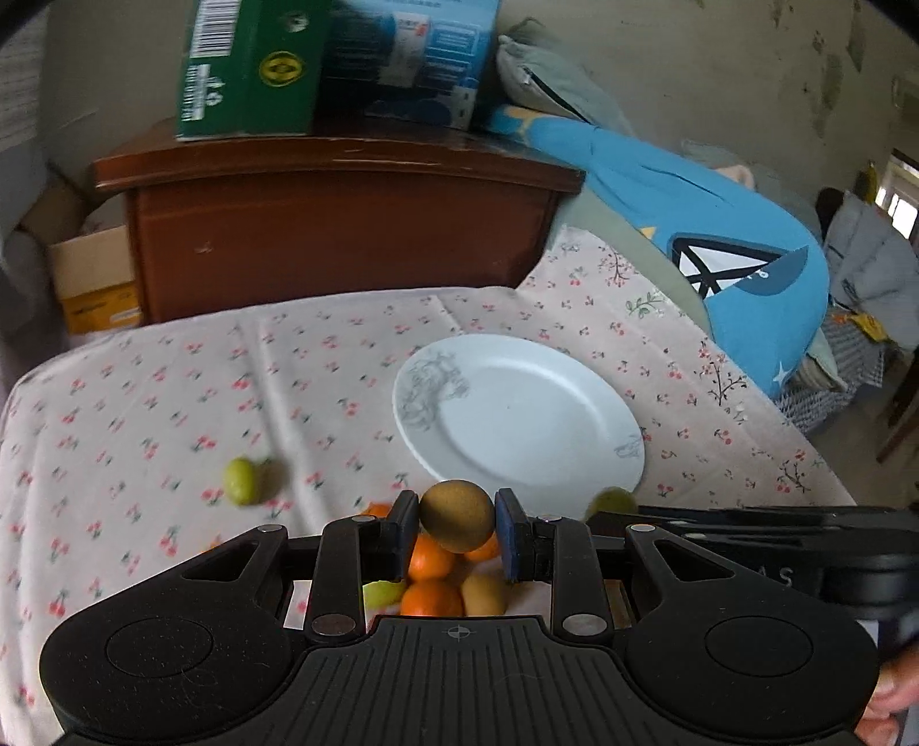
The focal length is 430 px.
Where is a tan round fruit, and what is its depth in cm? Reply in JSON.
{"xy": [454, 511], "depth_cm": 14.1}
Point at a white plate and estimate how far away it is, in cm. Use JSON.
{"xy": [489, 410], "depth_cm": 34.6}
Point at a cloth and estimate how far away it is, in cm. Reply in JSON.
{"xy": [122, 434], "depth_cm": 24.1}
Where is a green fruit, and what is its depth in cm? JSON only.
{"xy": [240, 475], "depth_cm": 22.8}
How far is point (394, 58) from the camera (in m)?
0.455
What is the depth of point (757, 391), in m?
0.320
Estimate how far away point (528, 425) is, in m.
0.341
